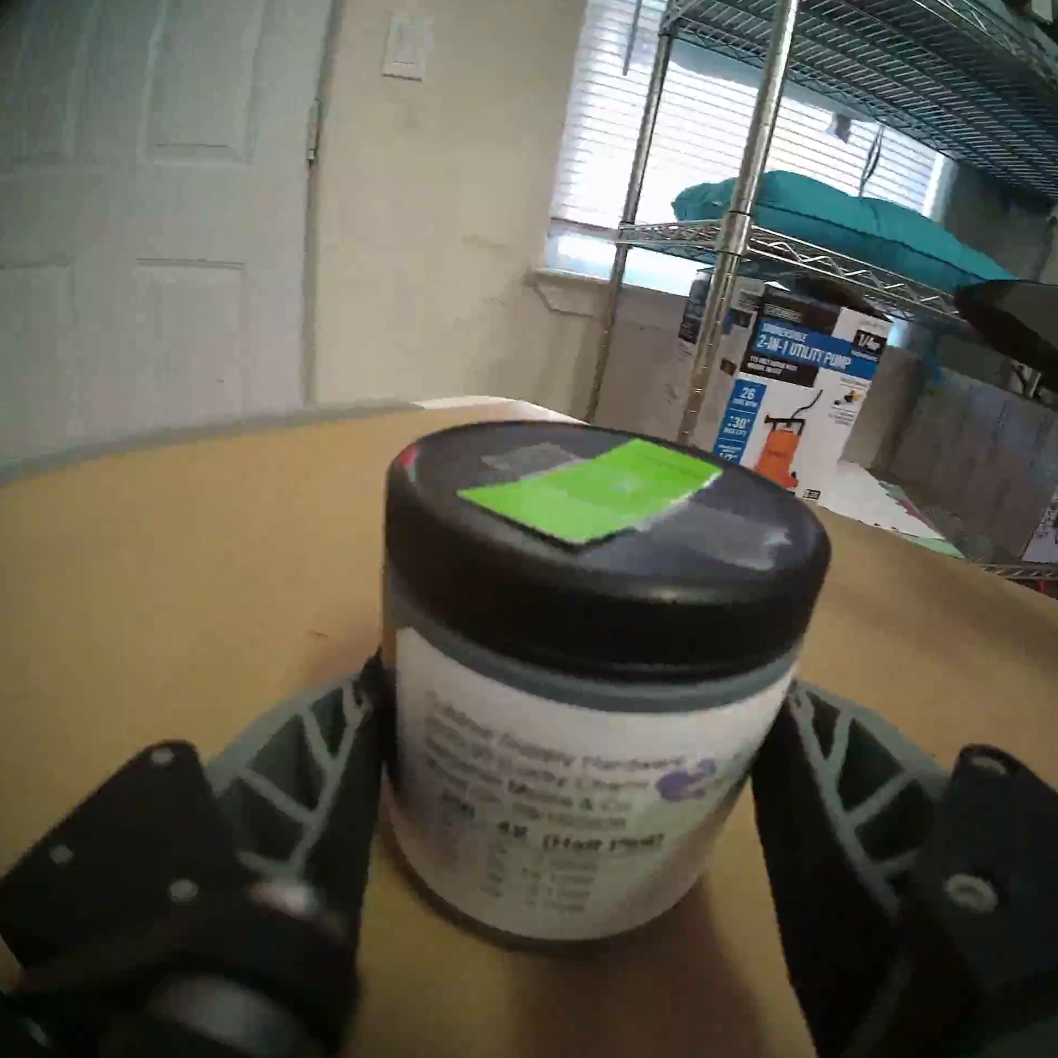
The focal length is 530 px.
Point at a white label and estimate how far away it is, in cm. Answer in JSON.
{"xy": [561, 821], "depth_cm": 7.3}
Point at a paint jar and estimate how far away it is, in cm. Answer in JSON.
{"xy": [600, 598], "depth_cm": 6.0}
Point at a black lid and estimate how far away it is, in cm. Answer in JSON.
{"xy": [701, 594], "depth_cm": 6.2}
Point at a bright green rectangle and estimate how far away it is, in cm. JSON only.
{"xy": [600, 496], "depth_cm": 7.9}
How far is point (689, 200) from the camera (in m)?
0.818
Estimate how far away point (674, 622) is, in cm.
6.2
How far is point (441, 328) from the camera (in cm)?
97.1
